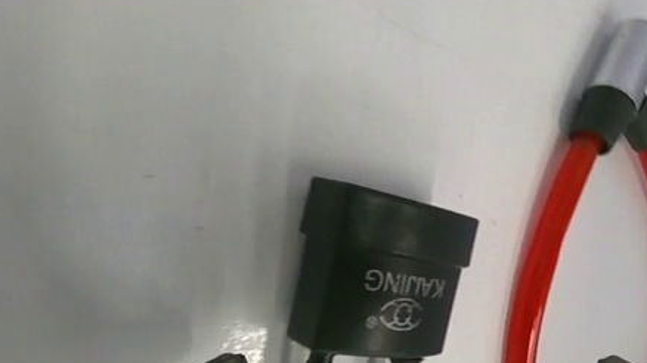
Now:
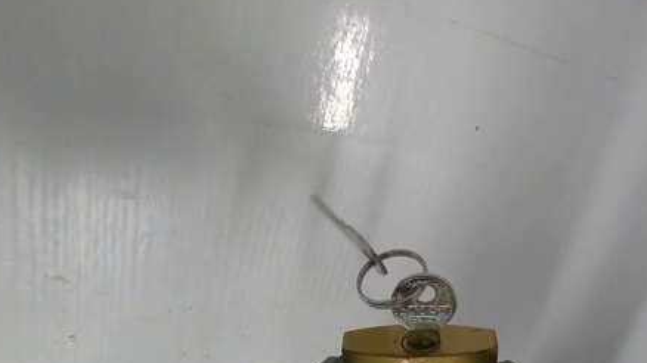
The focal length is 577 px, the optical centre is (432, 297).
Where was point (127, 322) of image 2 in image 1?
out of view
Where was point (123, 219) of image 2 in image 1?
out of view
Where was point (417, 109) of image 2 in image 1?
out of view
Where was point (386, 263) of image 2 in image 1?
out of view
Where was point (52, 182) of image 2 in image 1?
out of view
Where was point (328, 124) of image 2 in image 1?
out of view
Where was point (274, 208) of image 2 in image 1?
out of view
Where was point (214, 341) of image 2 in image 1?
out of view
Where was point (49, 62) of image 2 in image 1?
out of view
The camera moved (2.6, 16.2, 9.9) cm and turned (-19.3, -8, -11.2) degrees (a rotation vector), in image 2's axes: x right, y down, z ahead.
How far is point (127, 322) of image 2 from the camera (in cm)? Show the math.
Match in image 1: out of view, so can't triangulate
Depth ≈ 19.7 cm
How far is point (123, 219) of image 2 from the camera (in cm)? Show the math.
Match in image 1: out of view, so can't triangulate
Depth ≈ 17.8 cm
